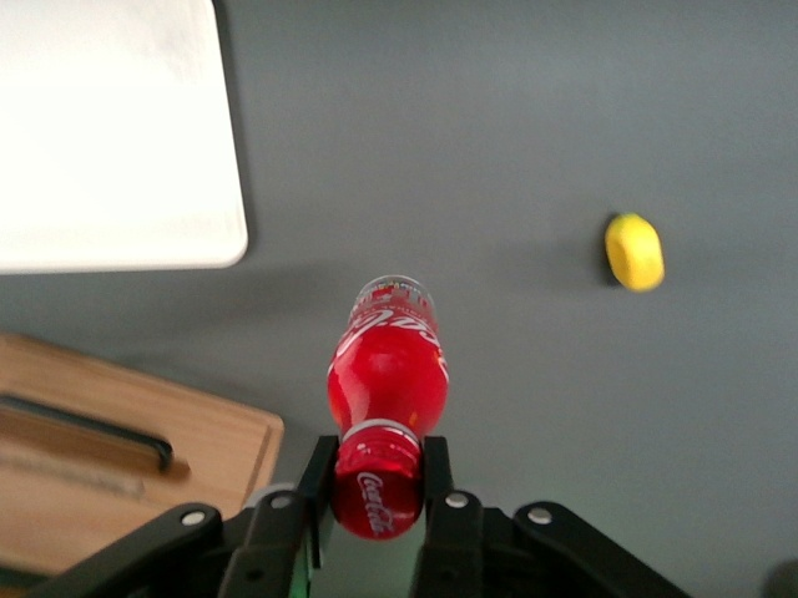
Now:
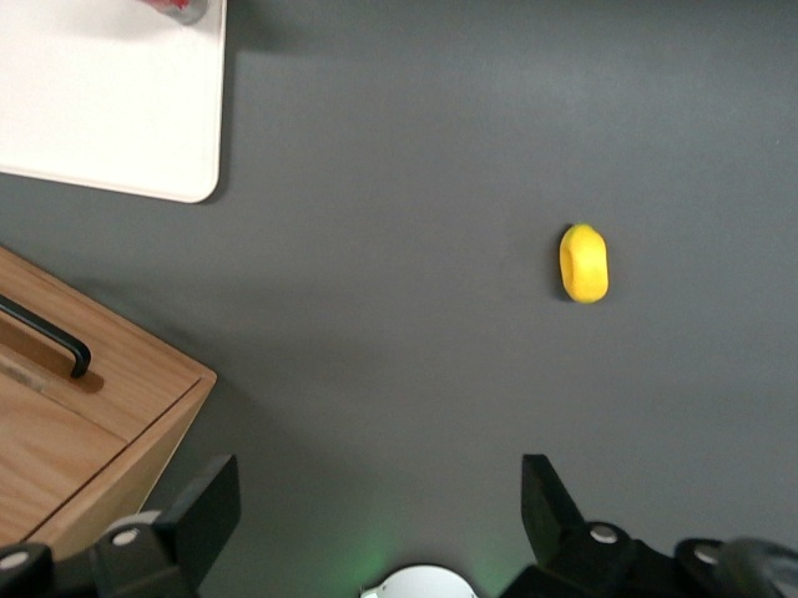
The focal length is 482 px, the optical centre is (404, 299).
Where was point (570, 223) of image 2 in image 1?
[613, 213]
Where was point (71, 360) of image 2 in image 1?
[156, 458]
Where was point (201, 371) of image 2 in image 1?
[266, 420]
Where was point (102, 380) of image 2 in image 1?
[187, 464]
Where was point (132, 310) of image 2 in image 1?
[184, 376]
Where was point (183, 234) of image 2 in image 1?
[221, 295]
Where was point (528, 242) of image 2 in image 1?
[573, 239]
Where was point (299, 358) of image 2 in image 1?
hidden
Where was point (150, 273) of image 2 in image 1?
[194, 338]
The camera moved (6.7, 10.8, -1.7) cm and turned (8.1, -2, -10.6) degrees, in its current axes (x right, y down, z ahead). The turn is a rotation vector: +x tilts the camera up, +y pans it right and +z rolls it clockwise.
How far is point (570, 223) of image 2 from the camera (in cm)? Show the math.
In image 1: (613, 213)
Lens distortion: small
Corrected for the turn = (613, 213) rotated by (-8.1, 2, 10.6) degrees = (637, 322)
Shift in y = 322 - 223 = 99 px
Pixels from centre = 322 - 299 = 23 px
Depth = (focal length * move down - pixels from centre * move ahead) / shift = (482 * 10.8 - 23 * (-1.7)) / 99 = (5205.6 - (-39.1)) / 99 = 5244.7 / 99 = 53.0 cm
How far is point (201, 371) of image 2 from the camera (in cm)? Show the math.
In image 1: (266, 420)
Lens distortion: small
Corrected for the turn = (266, 420) rotated by (-8.1, 2, 10.6) degrees = (252, 466)
Shift in y = 466 - 371 = 95 px
Pixels from centre = 466 - 299 = 167 px
Depth = (focal length * move down - pixels from centre * move ahead) / shift = (482 * 10.8 - 167 * (-1.7)) / 95 = (5205.6 - (-283.9)) / 95 = 5489.5 / 95 = 57.8 cm
